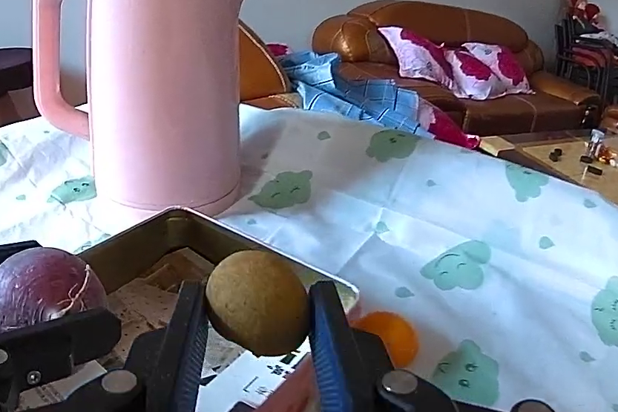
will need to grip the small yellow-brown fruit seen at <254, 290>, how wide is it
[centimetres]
About 2.4 centimeters

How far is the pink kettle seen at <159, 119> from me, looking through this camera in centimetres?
About 35.4 centimeters

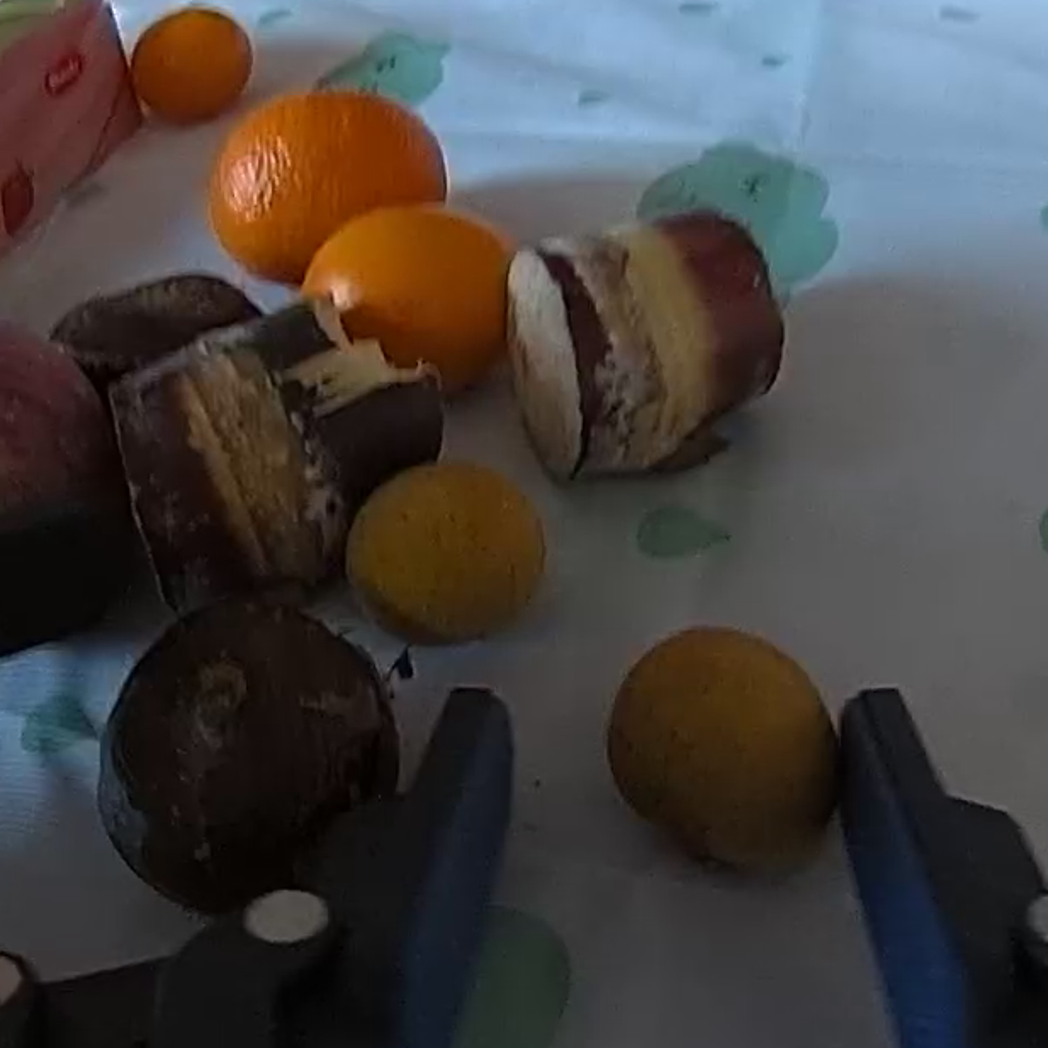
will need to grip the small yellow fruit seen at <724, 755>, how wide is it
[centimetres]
About 2.9 centimeters

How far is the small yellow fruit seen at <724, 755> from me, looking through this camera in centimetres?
About 11.1 centimeters

